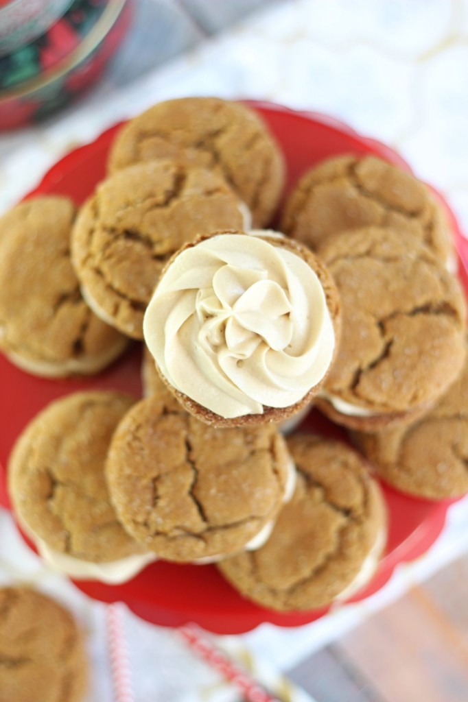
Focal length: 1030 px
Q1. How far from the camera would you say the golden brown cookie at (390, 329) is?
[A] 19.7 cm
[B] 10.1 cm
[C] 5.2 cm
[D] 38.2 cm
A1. D

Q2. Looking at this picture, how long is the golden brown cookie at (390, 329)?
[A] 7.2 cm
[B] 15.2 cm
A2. A

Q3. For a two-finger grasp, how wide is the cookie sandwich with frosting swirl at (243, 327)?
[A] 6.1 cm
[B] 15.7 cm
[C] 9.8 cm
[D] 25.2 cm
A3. A

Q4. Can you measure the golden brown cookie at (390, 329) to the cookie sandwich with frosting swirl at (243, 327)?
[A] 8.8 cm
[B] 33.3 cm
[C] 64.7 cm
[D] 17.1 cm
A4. A

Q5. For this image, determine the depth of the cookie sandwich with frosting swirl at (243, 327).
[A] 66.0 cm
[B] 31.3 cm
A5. B

